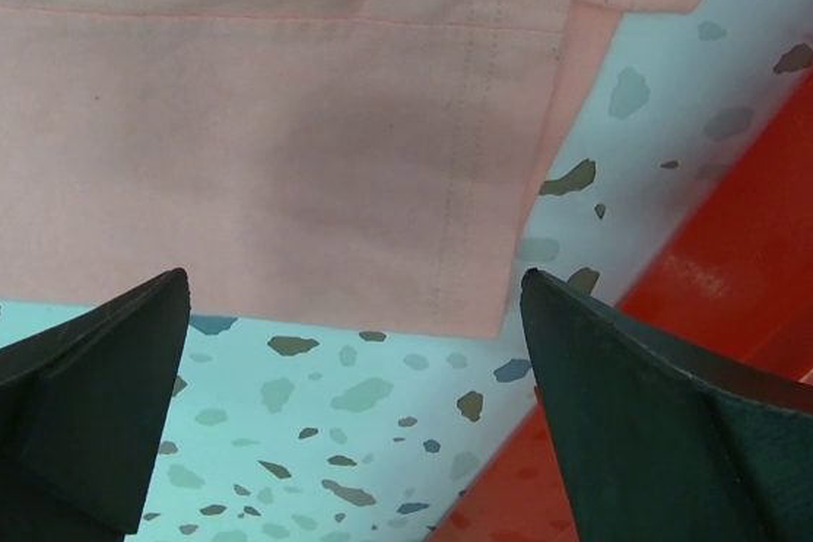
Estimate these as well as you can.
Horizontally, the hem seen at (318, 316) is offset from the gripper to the left.
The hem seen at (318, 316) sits 21 cm from the camera.
